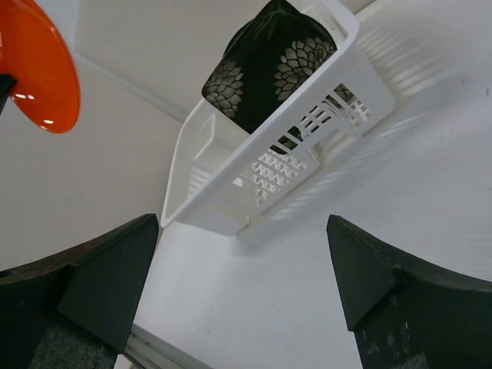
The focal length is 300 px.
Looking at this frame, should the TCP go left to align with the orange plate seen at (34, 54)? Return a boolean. true
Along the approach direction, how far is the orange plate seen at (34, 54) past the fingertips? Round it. 23 cm
